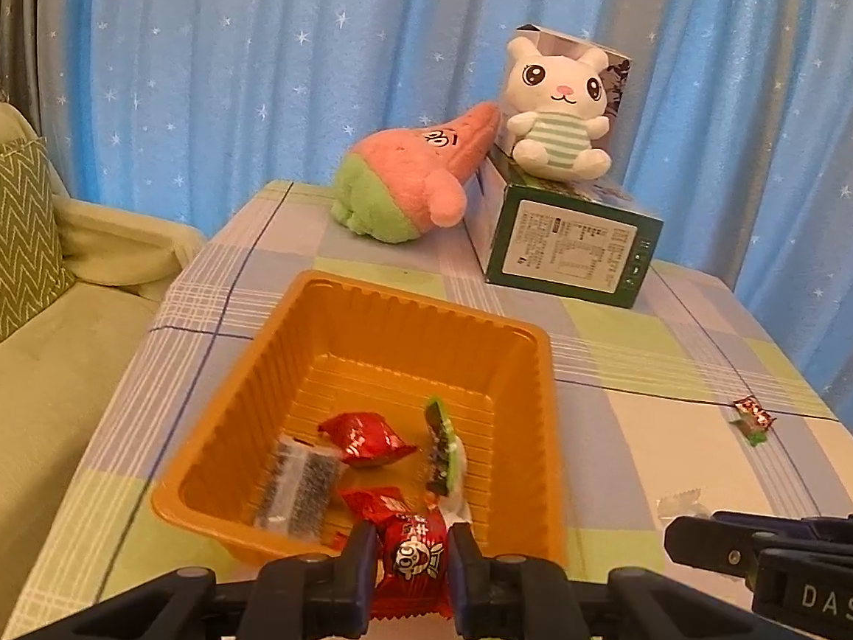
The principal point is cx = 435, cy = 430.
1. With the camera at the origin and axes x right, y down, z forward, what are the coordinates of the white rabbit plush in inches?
(6.5, -13.7, 21.4)
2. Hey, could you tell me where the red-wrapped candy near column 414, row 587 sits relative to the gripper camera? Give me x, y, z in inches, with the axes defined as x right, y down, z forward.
(0.0, 1.9, 5.4)
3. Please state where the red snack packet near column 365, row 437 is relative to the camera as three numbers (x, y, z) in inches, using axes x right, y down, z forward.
(-1.3, 1.0, 14.0)
